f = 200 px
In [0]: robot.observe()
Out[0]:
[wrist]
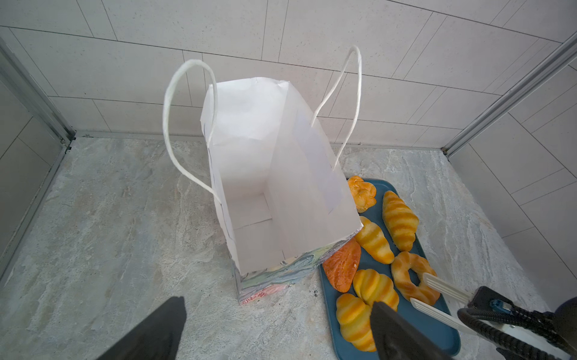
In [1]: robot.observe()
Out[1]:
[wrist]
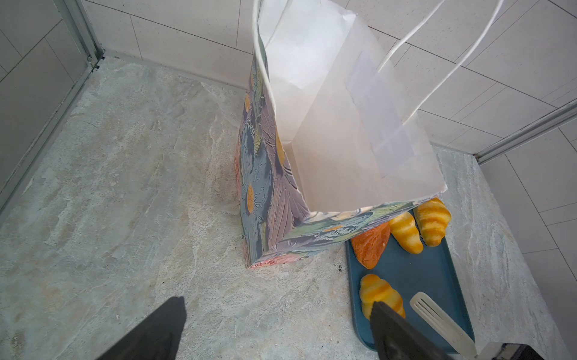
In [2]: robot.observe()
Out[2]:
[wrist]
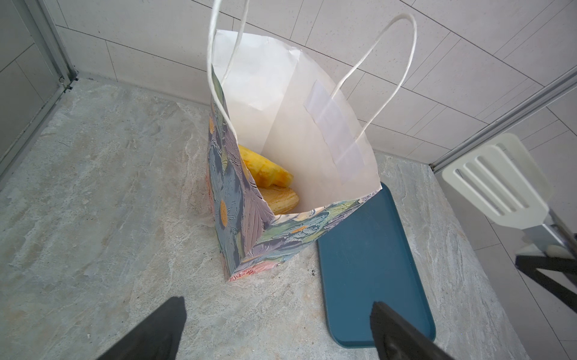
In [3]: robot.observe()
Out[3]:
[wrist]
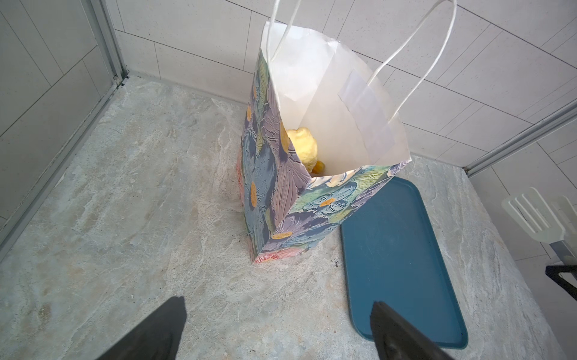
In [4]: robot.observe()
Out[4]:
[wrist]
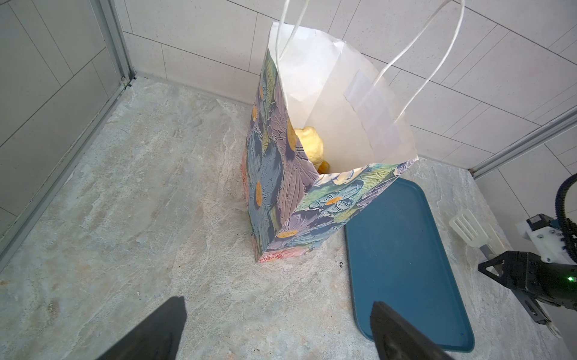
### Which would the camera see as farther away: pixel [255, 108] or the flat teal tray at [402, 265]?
the flat teal tray at [402, 265]

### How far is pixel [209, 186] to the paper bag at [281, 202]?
9.6 in

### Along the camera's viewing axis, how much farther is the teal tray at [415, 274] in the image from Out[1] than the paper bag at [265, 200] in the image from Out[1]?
9.6 in

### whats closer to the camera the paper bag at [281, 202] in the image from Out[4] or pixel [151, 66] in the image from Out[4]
the paper bag at [281, 202] in the image from Out[4]

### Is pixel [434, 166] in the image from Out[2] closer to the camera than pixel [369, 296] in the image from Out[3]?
no

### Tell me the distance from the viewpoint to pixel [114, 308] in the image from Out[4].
11.1 in

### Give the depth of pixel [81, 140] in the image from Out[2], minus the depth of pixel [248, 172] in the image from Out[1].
4.6 in

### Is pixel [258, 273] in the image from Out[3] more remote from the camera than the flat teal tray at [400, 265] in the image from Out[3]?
no

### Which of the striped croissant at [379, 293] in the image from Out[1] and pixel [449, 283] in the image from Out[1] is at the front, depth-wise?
the striped croissant at [379, 293] in the image from Out[1]

